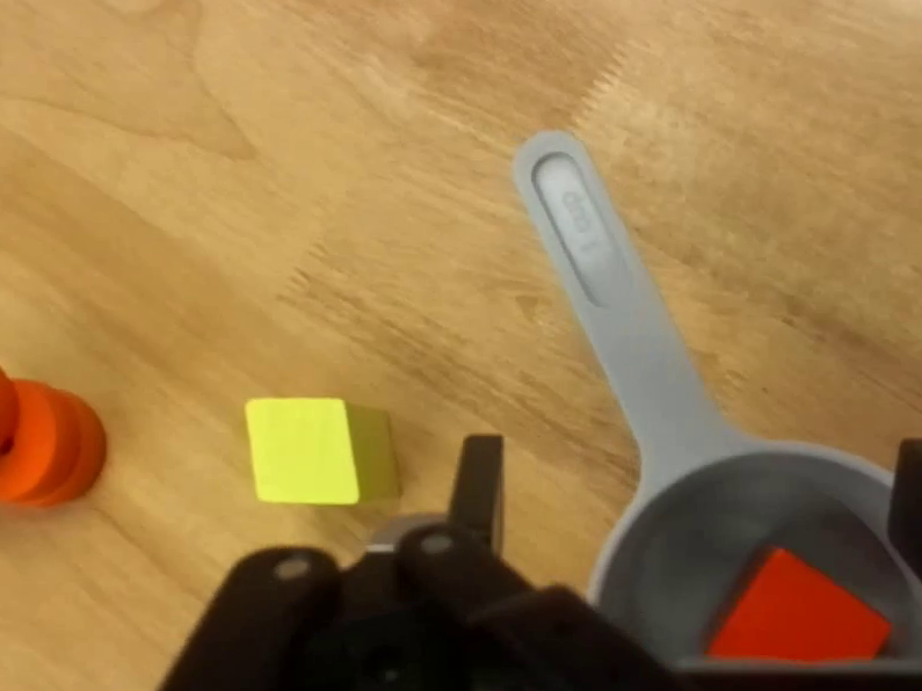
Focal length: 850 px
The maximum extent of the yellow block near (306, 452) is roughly 4.1 cm.
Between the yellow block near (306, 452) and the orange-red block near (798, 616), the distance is 13.1 cm.
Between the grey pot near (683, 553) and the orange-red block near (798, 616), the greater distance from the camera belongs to the grey pot.
